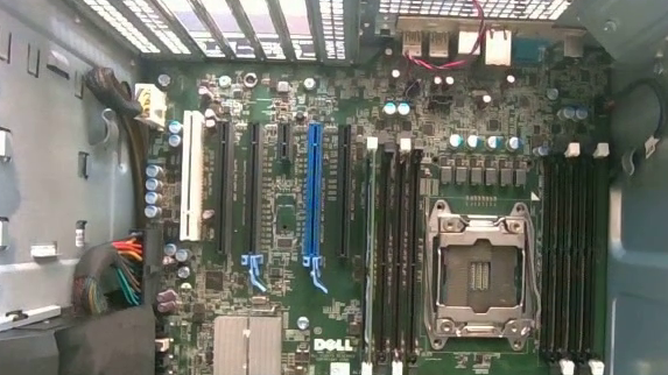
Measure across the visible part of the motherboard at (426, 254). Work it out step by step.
Physical size ≈ 30.7 cm
Opposite edges: (164, 254), (604, 254)
Apparent size = 604 − 164 = 440 px
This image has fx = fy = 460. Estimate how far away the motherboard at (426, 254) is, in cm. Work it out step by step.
Depth = focal length × physical size / apparent size = 460 × 30.7 / 440 = 32.1 cm
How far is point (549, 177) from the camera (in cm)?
32.4
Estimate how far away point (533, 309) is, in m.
0.322
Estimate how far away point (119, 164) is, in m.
0.298
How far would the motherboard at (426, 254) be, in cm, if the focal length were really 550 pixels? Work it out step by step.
Depth = focal length × physical size / apparent size = 550 × 30.7 / 440 = 38.4 cm
